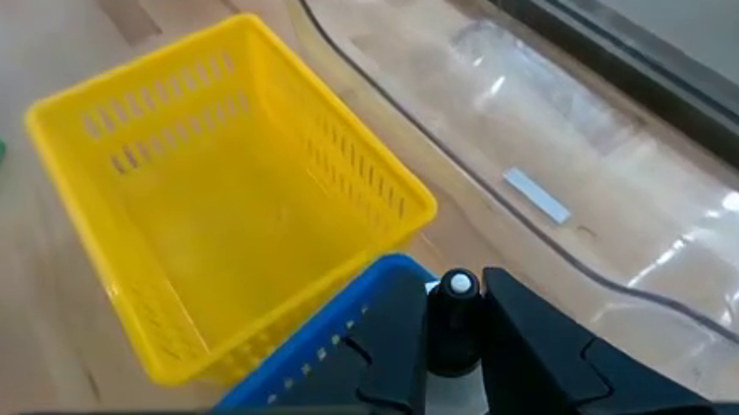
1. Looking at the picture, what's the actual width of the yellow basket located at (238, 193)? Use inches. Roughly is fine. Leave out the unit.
4
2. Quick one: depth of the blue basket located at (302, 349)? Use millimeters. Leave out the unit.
175
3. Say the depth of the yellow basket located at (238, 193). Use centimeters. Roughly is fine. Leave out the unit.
28
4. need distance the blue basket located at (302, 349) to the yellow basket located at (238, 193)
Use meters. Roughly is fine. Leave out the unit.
0.13
